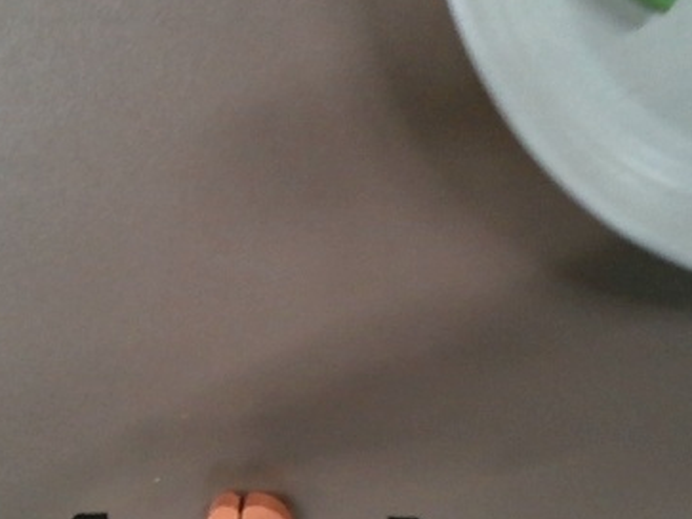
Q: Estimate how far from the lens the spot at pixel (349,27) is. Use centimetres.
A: 17.7 centimeters
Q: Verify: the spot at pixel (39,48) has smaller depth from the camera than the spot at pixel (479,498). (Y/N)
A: Y
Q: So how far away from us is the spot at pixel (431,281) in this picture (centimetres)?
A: 19.3 centimeters
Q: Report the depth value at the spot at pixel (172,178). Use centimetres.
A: 18.2 centimeters
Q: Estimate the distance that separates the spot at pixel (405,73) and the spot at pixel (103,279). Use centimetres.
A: 9.2 centimeters
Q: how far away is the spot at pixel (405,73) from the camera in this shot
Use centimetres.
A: 18.0 centimeters
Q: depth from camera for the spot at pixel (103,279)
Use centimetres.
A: 18.7 centimeters
